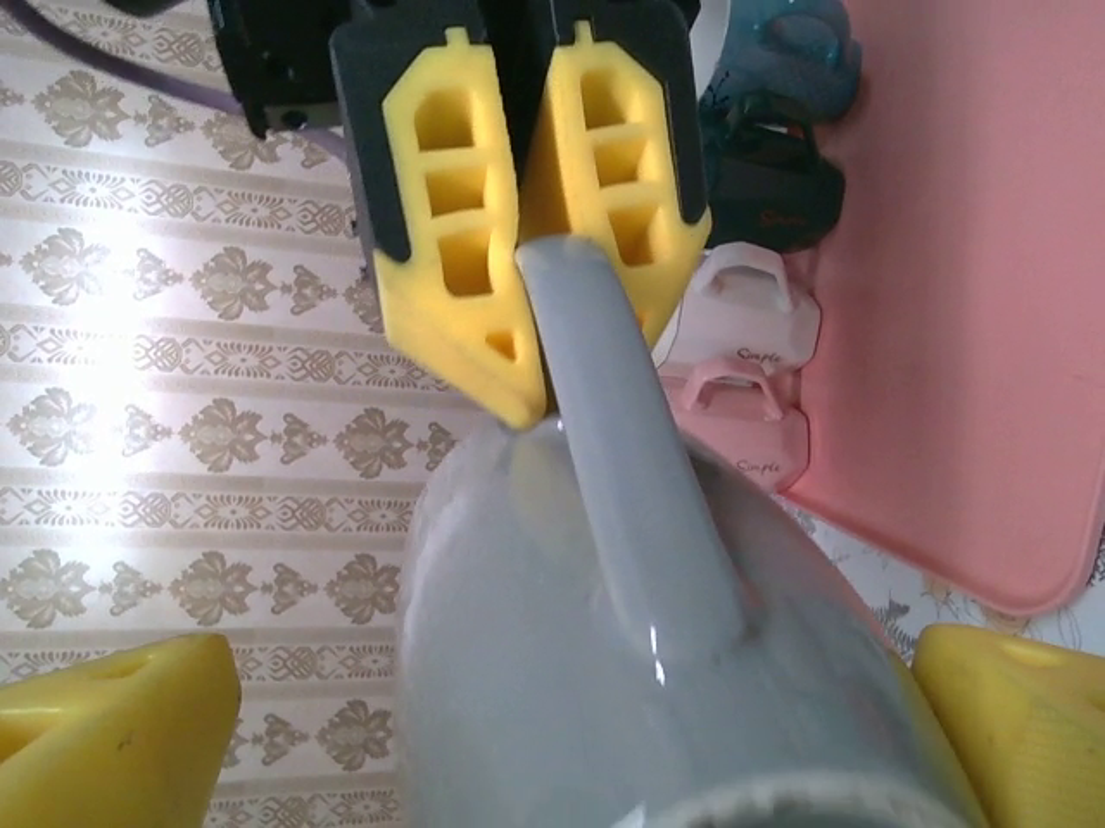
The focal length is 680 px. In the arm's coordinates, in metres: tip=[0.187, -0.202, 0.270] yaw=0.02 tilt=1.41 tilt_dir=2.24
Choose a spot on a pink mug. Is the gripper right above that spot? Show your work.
Pink mug: at (757, 432)
Going straight down, the gripper lands at: (571, 660)
Gap right in the image ≈ -0.253 m, ignoring height (the point only appears right of the landing spot because of the viewpoint)
Gap up in the image ≈ 0.167 m
Image right, in the arm's axes = (cos(yaw), sin(yaw)) = (cos(0.02), sin(0.02)) = (1.000, 0.020)
Image up, in the arm's axes = (-sin(yaw), cos(yaw)) = (-0.020, 1.000)
Move = gap right · image right + gap up · image up = -0.253 · (1.000, 0.020) + 0.167 · (-0.020, 1.000) = (-0.256, 0.162) m
Goal = tip + move = (0.187, -0.202) + (-0.256, 0.162) = (-0.069, -0.040) m
Distance to move = √((-0.256)² + 0.162²) = 0.303 m
Lined up (within 0.02 m)? 0.303 ≥ 0.02, so no
